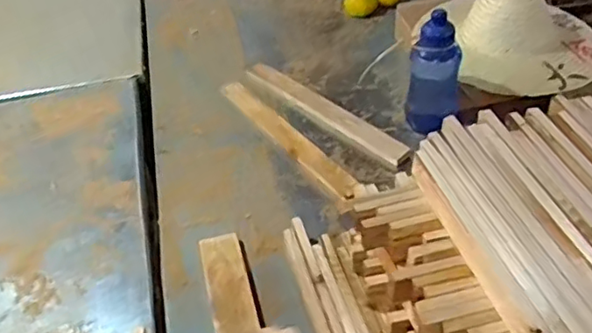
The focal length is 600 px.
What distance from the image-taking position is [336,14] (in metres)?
1.709

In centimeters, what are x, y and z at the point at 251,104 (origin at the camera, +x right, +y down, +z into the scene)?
(-10.0, -13.9, 134.1)

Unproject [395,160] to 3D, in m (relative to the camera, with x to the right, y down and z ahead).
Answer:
(0.198, -0.011, 1.190)

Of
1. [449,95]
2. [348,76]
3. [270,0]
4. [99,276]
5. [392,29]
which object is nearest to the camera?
[99,276]

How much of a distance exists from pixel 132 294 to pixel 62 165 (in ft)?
1.341

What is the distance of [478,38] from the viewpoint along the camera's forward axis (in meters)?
1.371

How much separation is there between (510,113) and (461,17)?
55.5 centimetres

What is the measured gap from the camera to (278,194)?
1153 millimetres

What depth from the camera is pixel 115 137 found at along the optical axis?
50.02 inches

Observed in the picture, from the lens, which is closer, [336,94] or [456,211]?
[456,211]

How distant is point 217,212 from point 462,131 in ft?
1.584

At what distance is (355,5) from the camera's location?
1.688 metres

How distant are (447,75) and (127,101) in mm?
706

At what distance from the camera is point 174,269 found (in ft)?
3.393

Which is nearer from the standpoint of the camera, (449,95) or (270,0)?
(449,95)

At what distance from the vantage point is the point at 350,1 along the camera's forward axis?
5.554 ft

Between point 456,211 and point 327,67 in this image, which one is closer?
point 456,211

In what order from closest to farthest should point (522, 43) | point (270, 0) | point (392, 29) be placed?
1. point (522, 43)
2. point (392, 29)
3. point (270, 0)

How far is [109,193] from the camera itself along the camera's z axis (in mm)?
1140

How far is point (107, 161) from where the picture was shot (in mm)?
1216

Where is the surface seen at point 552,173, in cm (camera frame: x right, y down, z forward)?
(34.9, 1.0, 81.8)

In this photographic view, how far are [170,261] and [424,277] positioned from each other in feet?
1.592

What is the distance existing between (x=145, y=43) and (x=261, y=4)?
1.197ft
